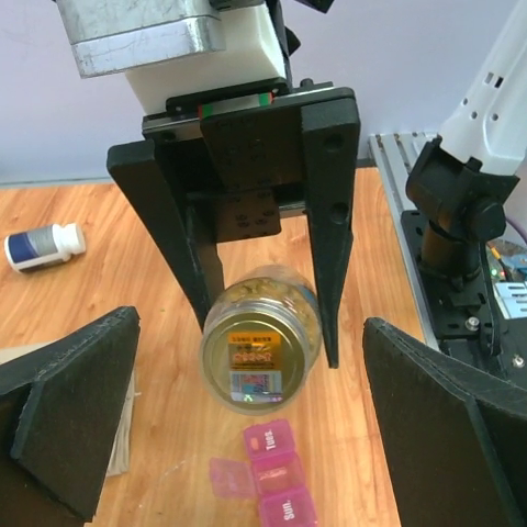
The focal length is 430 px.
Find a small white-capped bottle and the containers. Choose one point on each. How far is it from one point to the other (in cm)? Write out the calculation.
Small white-capped bottle: pixel (44, 245), depth ≈ 53.3 cm
Containers: pixel (279, 483), depth ≈ 33.7 cm
Gap across the image ≈ 34.4 cm
Depth gap = 53.3 − 33.7 = 19.6 cm
Distance = √(gap across the image² + depth gap²) = √(34.4² + 19.6²) = 39.6 cm
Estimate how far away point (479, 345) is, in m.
0.412
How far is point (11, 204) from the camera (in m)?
0.683
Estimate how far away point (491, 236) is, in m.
0.400
